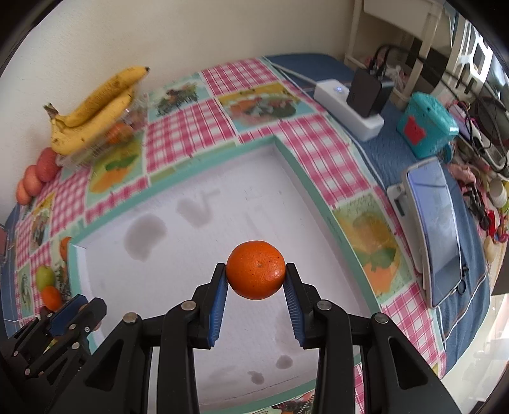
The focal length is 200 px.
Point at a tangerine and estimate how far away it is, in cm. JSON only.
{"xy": [256, 269], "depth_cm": 10.4}
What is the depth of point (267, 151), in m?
0.209
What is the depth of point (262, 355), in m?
0.147
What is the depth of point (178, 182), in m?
0.194
